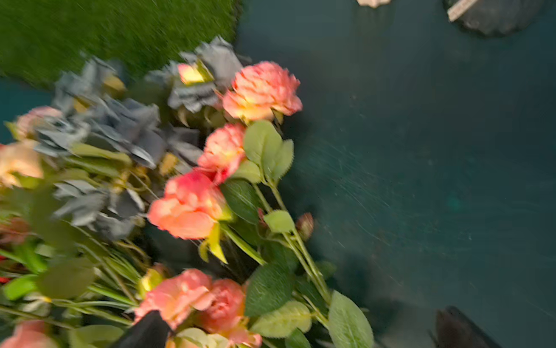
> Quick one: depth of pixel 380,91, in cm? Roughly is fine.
I'd estimate 32 cm.
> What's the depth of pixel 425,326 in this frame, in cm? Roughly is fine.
27 cm.
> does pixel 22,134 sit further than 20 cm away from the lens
yes
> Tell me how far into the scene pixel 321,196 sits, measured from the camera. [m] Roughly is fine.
0.31 m or so.
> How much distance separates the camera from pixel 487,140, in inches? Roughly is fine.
About 11 in.
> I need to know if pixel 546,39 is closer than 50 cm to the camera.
yes
